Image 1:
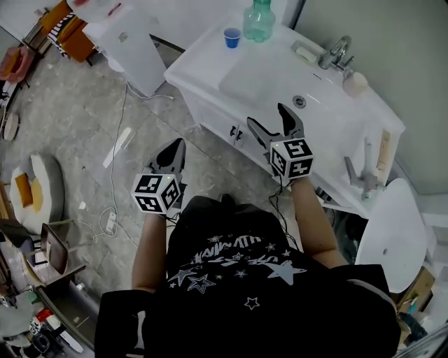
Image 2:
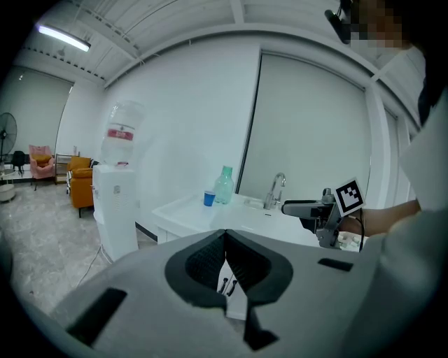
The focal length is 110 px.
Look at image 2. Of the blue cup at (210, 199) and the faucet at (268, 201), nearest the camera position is the blue cup.
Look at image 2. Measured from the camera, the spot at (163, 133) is 92.7 centimetres away.
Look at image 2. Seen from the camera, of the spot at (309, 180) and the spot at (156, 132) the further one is the spot at (156, 132).
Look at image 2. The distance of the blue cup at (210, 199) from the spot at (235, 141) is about 47.1 centimetres.
